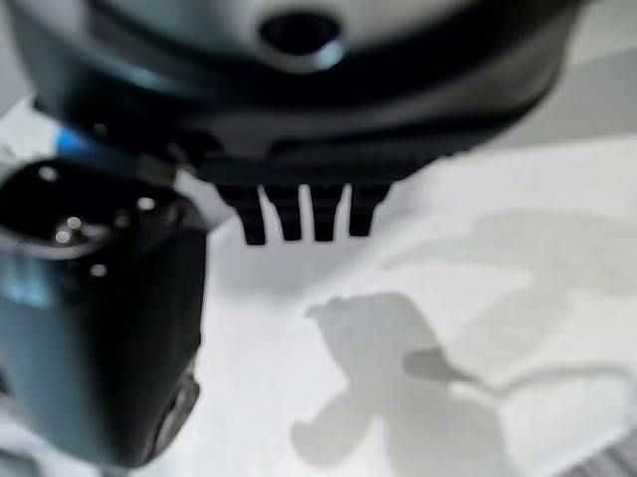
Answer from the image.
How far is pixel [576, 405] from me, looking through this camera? It's about 191 mm away.
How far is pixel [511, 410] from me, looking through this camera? It's about 202 mm away.
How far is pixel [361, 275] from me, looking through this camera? It's about 300 mm away.
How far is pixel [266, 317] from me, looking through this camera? It's about 316 mm away.
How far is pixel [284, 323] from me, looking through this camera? It's about 299 mm away.
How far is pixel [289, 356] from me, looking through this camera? It's about 274 mm away.
